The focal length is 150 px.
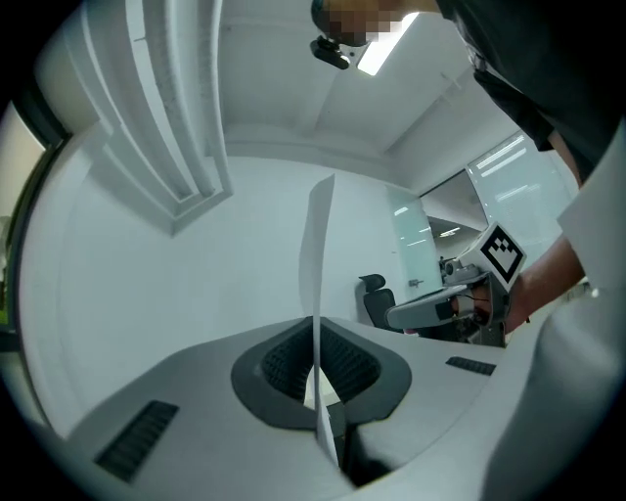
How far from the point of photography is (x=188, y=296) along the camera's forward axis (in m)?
0.98

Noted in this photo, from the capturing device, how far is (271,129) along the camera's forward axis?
179.4cm

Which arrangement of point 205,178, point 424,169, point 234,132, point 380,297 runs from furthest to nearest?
point 424,169
point 234,132
point 380,297
point 205,178

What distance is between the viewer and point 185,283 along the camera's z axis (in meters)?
1.00

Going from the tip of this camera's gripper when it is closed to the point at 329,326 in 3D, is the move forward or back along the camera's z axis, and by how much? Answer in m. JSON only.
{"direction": "back", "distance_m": 0.019}

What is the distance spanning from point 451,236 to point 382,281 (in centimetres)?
341.1

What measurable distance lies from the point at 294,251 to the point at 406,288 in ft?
4.82

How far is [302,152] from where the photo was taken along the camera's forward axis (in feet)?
5.98

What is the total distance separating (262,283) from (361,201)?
59.75 inches

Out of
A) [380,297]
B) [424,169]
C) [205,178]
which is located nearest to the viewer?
[205,178]

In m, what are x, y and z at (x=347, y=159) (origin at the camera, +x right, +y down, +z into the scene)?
(0.533, -1.404, 2.045)

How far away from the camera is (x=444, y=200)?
257.5cm

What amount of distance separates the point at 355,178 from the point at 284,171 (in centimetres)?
98.0

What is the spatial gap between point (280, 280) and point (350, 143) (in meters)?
2.50

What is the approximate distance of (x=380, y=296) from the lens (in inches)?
53.96

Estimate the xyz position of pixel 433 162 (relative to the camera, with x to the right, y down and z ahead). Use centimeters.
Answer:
(186.4, -134.8, 171.7)

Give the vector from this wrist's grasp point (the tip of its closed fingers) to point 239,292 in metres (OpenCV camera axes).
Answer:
(-0.618, 0.295, 1.017)

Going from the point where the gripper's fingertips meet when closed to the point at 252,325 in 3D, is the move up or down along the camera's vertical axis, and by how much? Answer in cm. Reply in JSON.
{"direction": "down", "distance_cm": 56.2}

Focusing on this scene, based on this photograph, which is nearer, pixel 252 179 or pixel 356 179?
pixel 252 179

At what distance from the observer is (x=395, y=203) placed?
2.02 meters

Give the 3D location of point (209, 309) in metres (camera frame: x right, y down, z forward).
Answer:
(-0.834, 0.483, 1.009)

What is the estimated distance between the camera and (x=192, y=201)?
3.860ft

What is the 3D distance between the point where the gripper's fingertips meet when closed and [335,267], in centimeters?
137.2

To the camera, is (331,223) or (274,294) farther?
(331,223)

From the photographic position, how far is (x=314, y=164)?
1735 millimetres

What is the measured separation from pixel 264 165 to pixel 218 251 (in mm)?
1075

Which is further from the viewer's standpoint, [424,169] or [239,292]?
[424,169]
